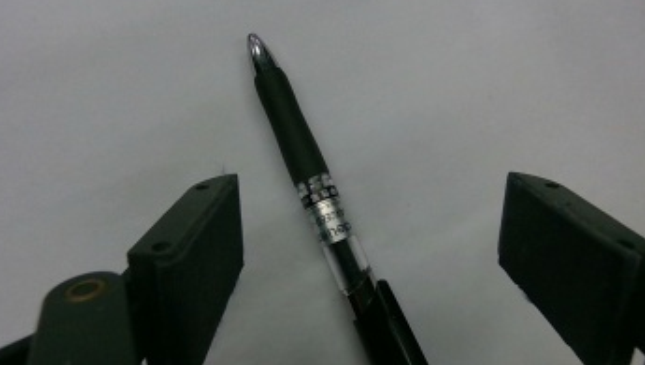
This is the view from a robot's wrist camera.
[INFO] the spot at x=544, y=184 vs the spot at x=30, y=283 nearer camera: spot at x=544, y=184
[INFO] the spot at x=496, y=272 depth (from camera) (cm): 12.9
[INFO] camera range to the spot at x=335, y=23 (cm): 14.7
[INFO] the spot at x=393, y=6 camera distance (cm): 14.9
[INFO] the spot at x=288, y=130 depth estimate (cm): 13.0
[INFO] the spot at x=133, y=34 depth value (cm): 14.3
